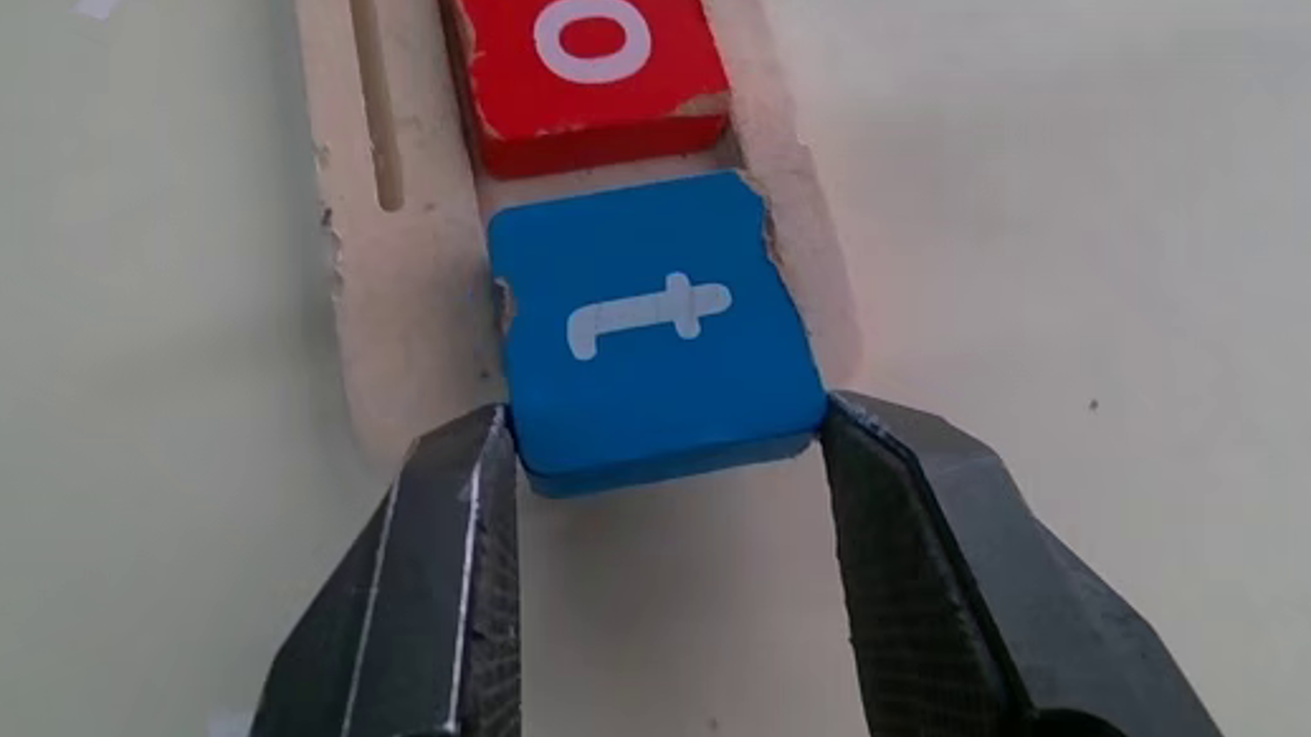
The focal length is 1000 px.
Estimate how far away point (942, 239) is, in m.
0.127
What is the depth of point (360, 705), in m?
0.060
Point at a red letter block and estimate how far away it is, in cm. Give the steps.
Pixel: (590, 62)
Endpoints: (461, 62), (707, 26)
Apparent size = √((707 - 461)² + (62 - 26)²) = 249 px
True size ≈ 3.1 cm
Distance = focal length · true size / apparent size = 1000 · 3.1 / 249 = 12.4 cm
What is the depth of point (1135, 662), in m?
0.059
